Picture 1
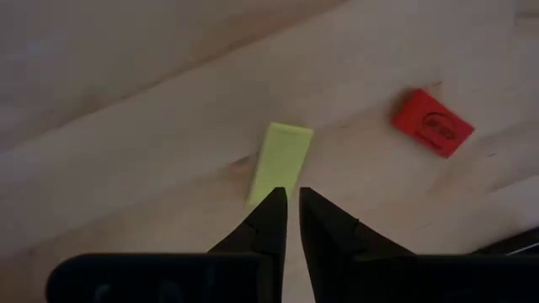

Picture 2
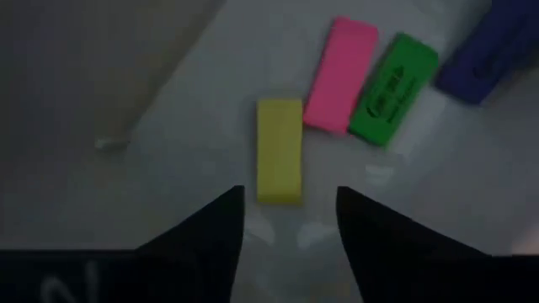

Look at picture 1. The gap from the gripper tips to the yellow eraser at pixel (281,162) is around 35mm.
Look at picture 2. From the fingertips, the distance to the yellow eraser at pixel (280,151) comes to 26mm.
